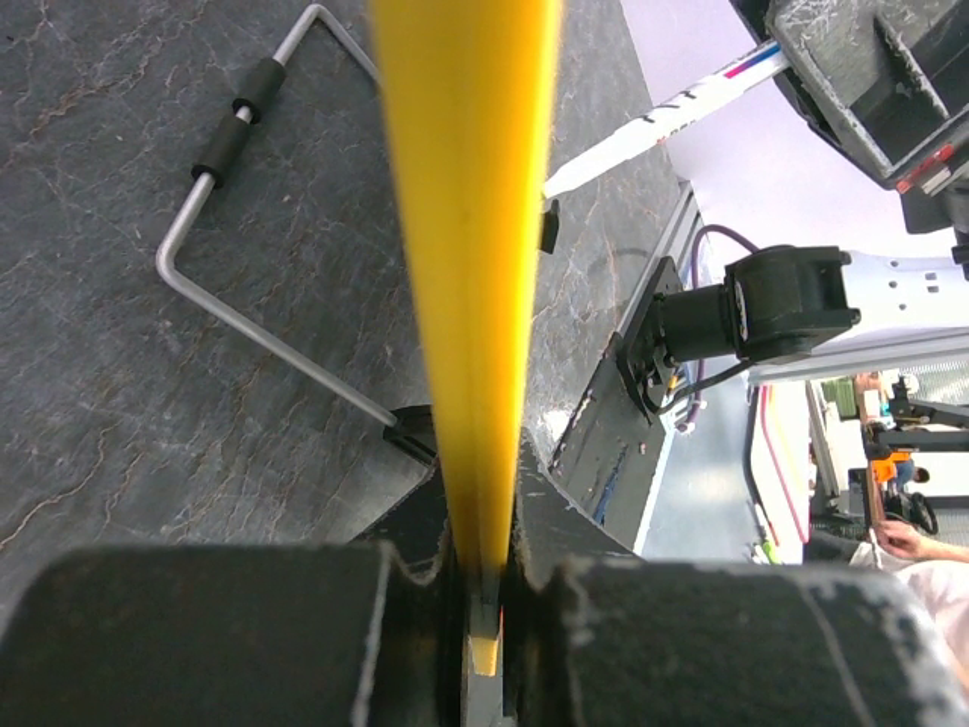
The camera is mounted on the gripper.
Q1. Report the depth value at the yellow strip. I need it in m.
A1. 0.034

